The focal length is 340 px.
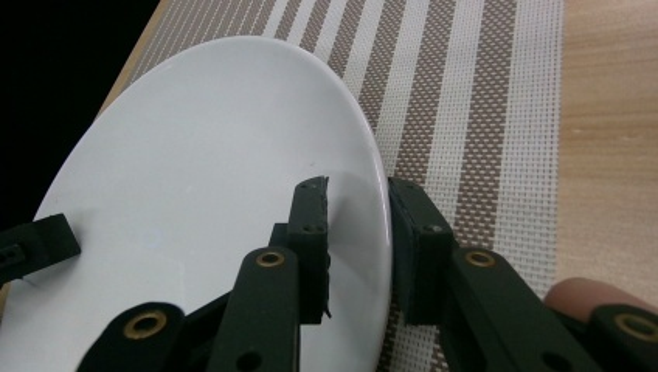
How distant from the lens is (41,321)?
0.544ft

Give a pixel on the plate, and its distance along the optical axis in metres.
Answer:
(202, 155), 0.168 metres

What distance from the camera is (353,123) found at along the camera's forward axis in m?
0.097

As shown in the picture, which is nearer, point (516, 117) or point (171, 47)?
point (516, 117)

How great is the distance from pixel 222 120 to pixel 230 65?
0.026 m

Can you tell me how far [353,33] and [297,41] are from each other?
0.115 feet

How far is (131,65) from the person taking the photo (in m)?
0.289

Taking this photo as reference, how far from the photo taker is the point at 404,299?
0.250 ft

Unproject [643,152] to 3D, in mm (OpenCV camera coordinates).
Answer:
(82, -9, 87)

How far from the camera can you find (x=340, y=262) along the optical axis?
0.299ft

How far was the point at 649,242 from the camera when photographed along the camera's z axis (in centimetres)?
8.0

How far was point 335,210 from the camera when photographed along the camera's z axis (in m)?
0.099

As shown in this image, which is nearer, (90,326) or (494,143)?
(494,143)

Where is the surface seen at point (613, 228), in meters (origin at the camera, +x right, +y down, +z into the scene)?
(0.072, 0.011, 0.084)

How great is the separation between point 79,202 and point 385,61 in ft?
0.588

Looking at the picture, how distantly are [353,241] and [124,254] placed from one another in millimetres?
137

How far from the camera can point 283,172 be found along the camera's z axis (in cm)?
13.1

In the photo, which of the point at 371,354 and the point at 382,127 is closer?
the point at 371,354
